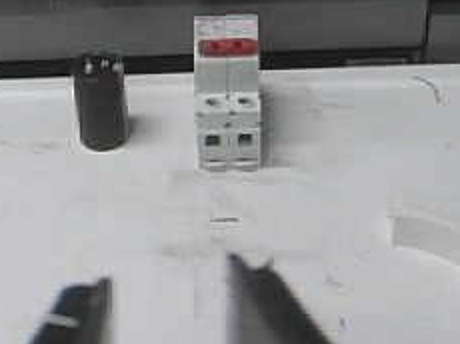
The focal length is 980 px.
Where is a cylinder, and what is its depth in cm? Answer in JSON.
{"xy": [97, 71], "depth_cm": 54.4}
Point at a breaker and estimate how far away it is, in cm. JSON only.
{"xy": [227, 41], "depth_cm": 52.1}
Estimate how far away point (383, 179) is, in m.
0.54
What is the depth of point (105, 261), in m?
0.50
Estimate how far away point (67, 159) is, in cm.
56.6
